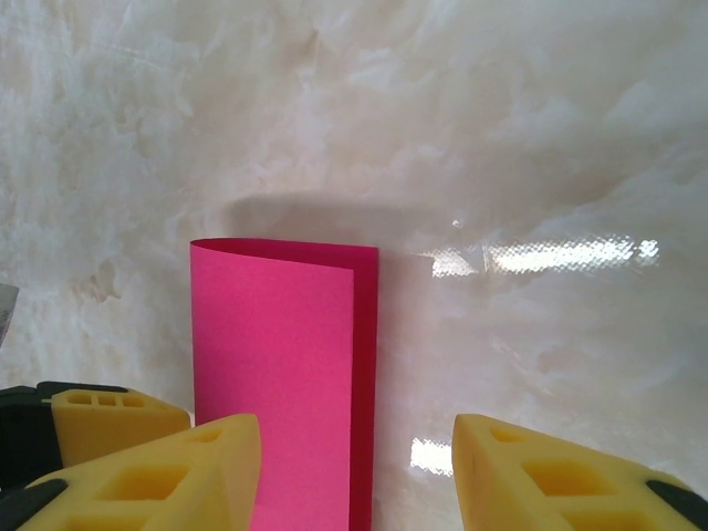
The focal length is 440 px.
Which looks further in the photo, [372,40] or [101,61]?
[101,61]

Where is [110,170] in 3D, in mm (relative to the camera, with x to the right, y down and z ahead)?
(-157, -64, 276)

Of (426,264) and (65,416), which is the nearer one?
(426,264)

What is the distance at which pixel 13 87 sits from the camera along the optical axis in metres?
0.368

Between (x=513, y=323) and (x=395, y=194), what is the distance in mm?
58

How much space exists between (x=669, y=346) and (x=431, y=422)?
75 mm

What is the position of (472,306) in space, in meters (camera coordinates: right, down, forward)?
(0.038, 0.012, 0.138)

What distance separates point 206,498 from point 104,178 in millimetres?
276

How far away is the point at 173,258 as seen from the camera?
239 mm

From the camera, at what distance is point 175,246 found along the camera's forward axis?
9.33 inches

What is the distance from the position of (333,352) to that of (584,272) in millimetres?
87

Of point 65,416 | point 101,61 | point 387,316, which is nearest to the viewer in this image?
point 387,316

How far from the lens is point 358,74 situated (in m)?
0.157

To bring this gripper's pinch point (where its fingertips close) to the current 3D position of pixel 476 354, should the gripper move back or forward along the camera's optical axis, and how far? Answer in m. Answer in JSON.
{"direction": "forward", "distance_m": 0.045}

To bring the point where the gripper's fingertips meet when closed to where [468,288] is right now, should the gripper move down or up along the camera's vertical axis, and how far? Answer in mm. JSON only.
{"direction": "up", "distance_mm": 30}

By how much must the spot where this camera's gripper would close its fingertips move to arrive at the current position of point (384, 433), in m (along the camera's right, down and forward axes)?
(0.011, 0.026, 0.069)

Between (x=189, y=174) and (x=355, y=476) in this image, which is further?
(x=189, y=174)

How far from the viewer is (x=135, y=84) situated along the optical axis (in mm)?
250

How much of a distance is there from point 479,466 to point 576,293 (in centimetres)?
6.6

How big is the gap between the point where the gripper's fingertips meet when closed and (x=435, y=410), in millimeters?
63

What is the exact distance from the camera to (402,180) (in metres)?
0.150

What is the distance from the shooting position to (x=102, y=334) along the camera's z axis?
30.3cm

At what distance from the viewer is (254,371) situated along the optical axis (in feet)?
0.582

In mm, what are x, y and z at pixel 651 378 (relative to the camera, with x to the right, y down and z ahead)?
(76, 28, 111)

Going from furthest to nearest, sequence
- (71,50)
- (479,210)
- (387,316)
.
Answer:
(71,50)
(387,316)
(479,210)

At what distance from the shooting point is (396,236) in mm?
153

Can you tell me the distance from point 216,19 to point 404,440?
203 mm
